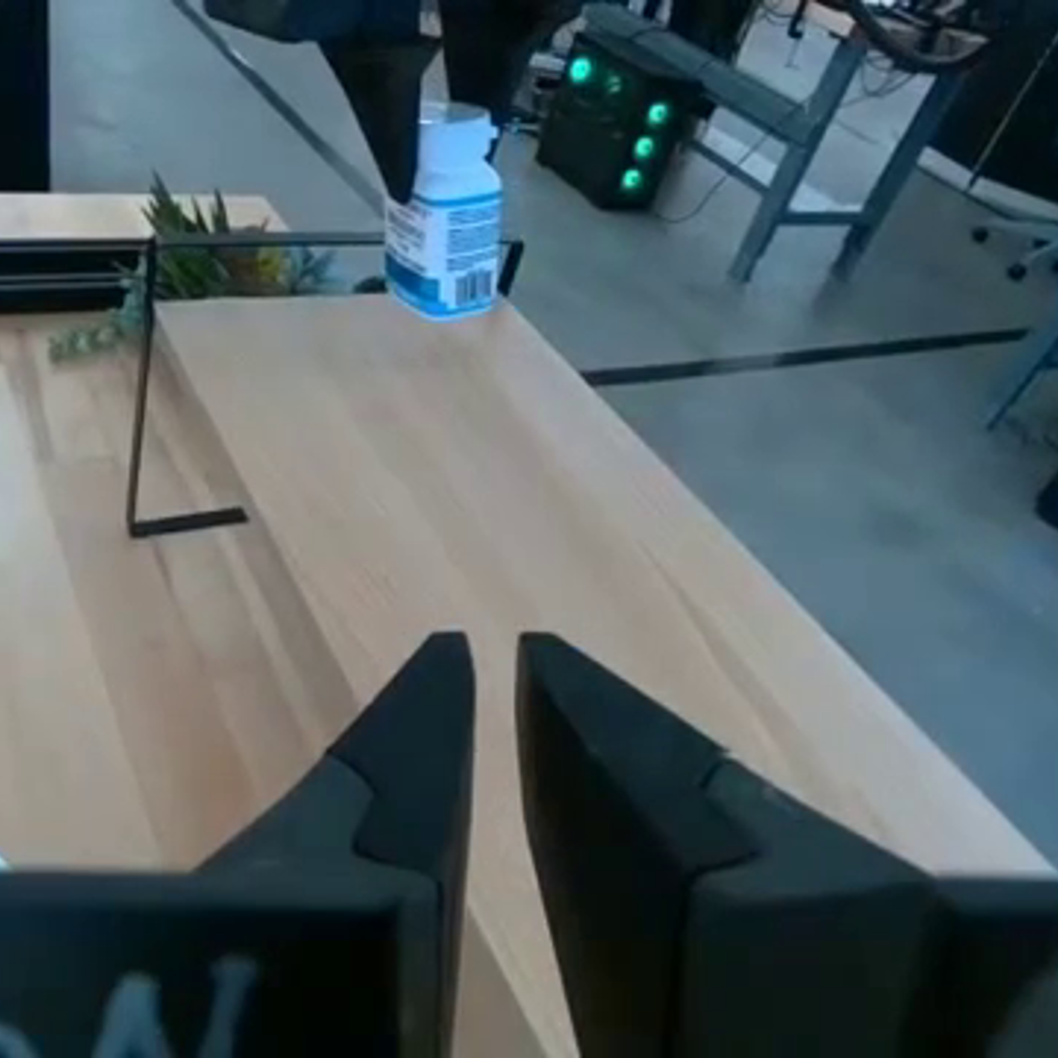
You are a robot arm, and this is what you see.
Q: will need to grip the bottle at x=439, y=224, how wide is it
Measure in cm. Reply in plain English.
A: The bottle at x=439, y=224 measures 4.9 centimetres across.
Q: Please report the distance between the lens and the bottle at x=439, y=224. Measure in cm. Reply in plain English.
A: The camera is separated from the bottle at x=439, y=224 by 40.1 centimetres.
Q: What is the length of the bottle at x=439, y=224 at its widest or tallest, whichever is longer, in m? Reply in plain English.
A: End to end, the bottle at x=439, y=224 spans about 0.089 metres.
